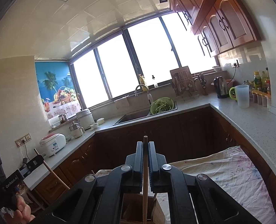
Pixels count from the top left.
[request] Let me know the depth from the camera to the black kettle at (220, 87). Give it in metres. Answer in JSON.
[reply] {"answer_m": 0.96}
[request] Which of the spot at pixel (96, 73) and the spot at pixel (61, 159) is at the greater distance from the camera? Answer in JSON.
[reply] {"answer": "spot at pixel (96, 73)"}
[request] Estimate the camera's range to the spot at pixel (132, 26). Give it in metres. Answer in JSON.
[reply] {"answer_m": 1.65}
